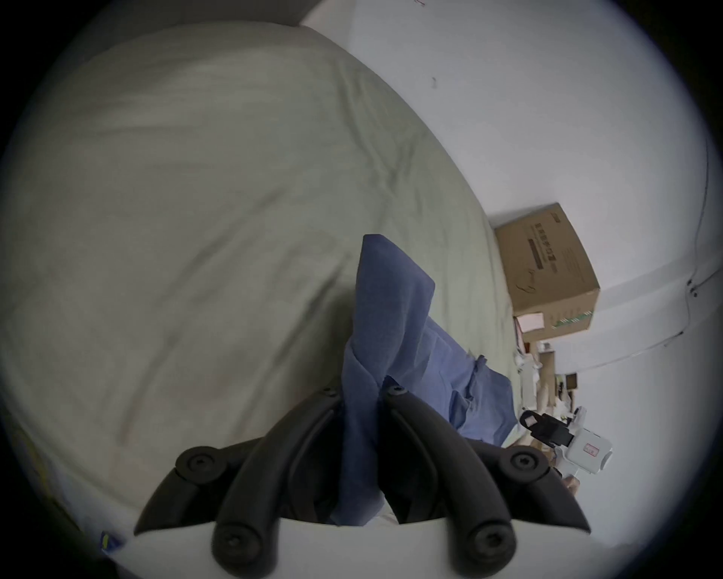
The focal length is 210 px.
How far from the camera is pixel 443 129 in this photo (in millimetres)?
746

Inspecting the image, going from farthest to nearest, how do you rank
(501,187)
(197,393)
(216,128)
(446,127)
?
(501,187)
(446,127)
(216,128)
(197,393)

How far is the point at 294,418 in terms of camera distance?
6.8cm

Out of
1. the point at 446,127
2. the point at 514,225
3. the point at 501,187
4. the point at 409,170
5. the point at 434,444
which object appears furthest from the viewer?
the point at 514,225

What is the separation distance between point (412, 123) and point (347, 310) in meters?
0.697

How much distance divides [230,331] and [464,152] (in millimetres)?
1139

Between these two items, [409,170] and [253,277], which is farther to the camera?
[409,170]

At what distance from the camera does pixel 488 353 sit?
41.3 centimetres

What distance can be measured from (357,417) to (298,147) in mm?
225

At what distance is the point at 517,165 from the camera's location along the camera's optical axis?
0.776 meters

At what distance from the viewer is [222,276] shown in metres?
0.108

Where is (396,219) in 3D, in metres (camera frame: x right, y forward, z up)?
(0.043, 0.260, 0.089)

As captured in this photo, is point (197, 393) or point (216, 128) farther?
point (216, 128)

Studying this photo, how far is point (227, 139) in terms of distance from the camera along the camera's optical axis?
0.402 ft

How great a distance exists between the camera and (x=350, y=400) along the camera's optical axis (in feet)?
0.278

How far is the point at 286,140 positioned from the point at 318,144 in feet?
0.136

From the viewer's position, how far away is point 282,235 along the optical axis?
144mm

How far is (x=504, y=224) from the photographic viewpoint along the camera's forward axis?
3.666ft

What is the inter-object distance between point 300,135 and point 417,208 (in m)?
0.211

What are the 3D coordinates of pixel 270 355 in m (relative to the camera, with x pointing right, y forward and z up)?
(-0.055, 0.118, -0.039)

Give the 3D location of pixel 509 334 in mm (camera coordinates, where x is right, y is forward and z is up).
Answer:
(556, 676, -166)

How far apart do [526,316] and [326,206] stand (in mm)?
1114

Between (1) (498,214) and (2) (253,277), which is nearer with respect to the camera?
(2) (253,277)
